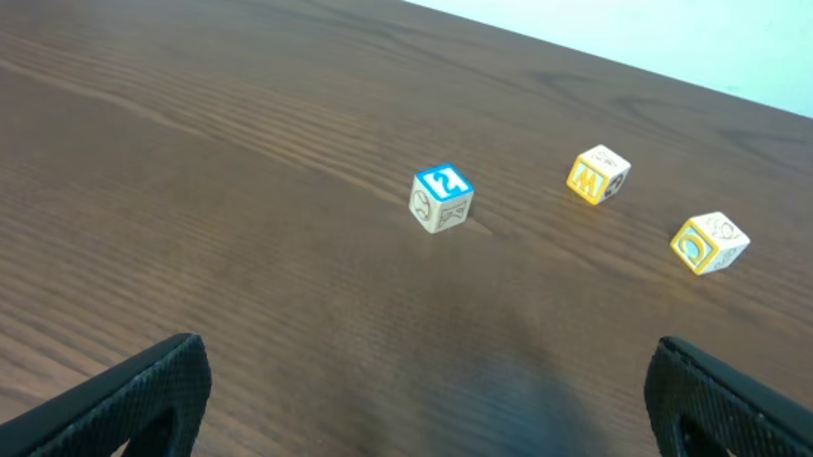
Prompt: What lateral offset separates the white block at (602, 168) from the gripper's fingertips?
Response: 13.1 cm right

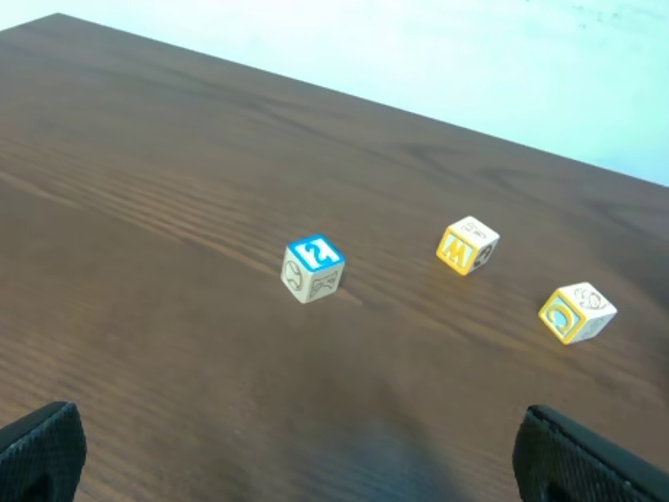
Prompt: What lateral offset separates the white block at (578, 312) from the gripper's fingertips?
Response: 18.9 cm right

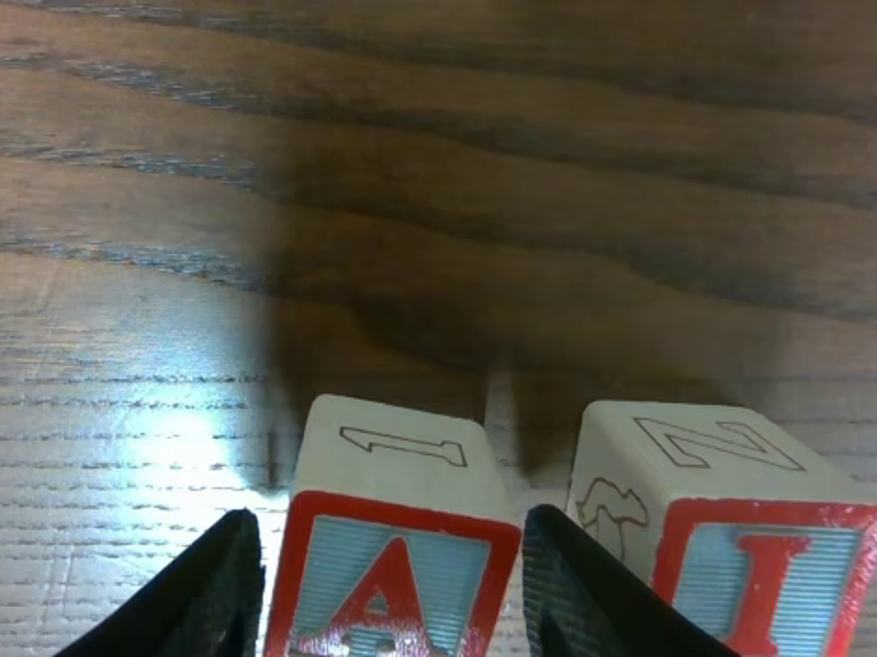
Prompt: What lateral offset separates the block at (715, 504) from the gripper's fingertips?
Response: 4.2 cm right

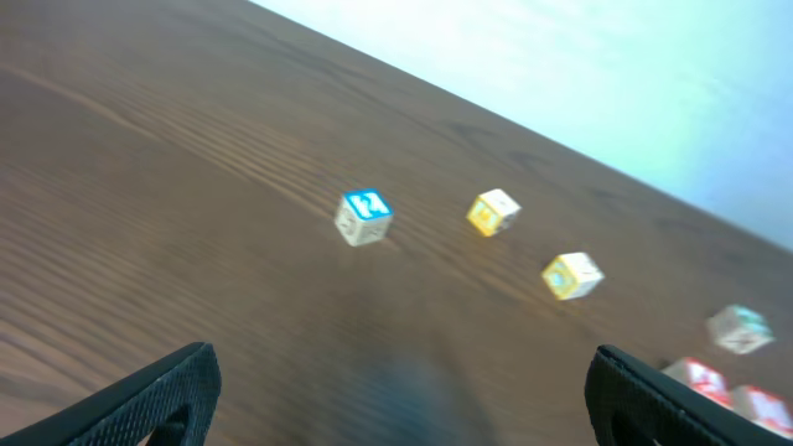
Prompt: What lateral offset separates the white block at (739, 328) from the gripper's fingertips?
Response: 31.1 cm right

